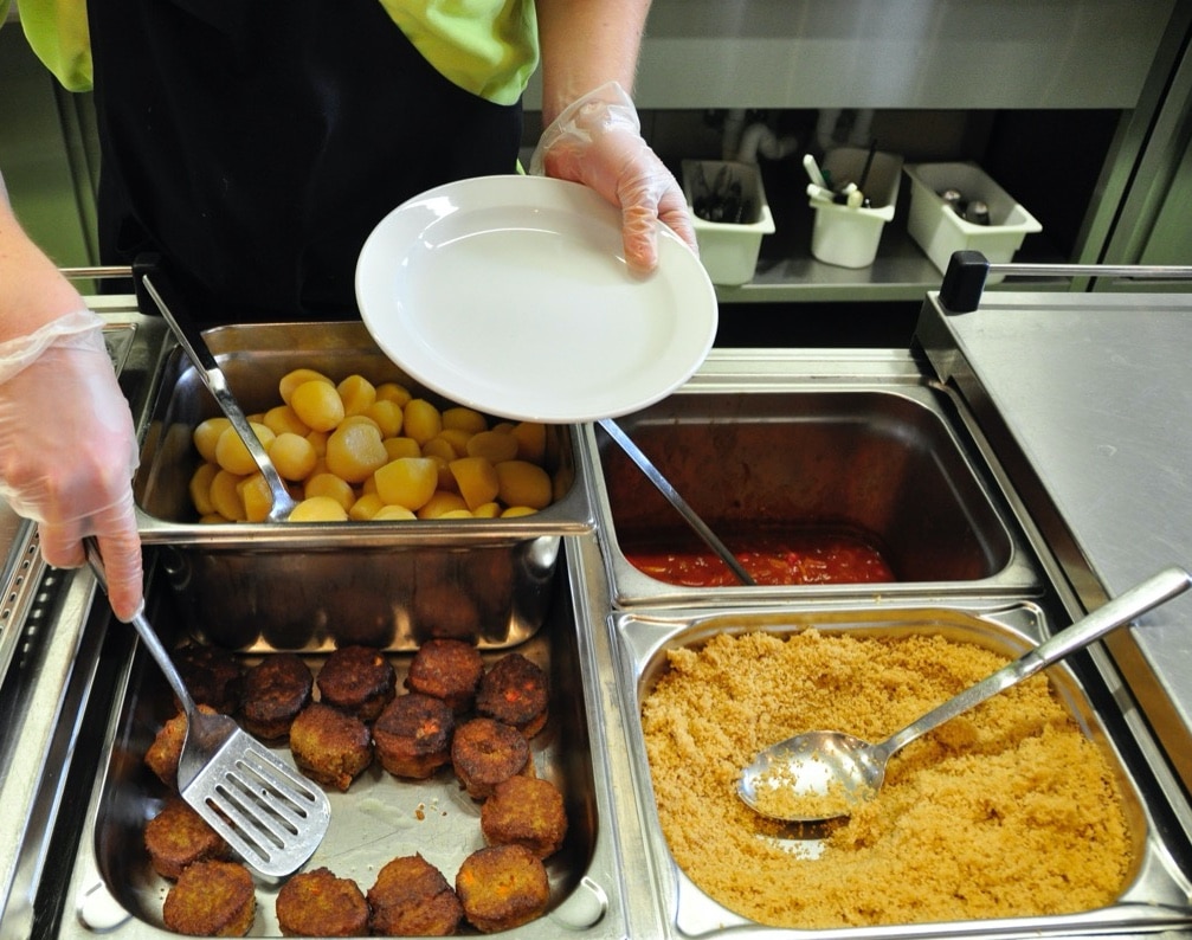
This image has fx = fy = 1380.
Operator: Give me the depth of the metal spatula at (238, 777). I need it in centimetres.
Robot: 82.5cm
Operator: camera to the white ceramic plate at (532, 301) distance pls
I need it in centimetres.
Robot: 94.1cm
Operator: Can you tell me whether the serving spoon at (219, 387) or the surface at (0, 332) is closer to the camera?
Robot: the surface at (0, 332)
